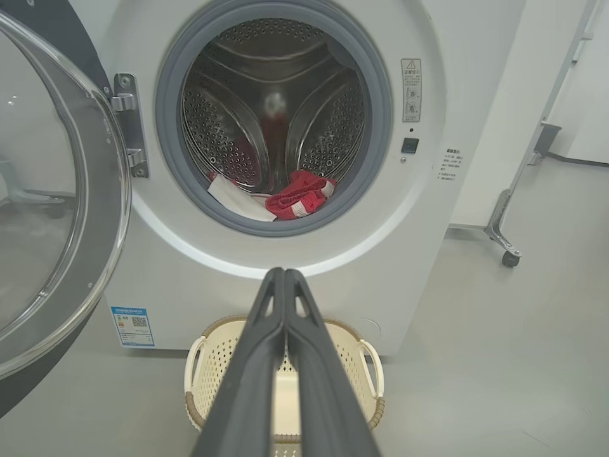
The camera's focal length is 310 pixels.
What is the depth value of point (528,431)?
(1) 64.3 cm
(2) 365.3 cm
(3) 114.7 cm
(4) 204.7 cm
1
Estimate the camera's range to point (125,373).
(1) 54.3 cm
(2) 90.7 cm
1
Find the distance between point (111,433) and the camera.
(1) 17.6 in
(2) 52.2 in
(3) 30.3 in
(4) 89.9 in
1
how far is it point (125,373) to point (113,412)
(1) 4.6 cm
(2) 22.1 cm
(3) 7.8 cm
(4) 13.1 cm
3
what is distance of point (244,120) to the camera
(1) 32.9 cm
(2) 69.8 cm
2
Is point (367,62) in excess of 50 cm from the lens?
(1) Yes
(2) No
2
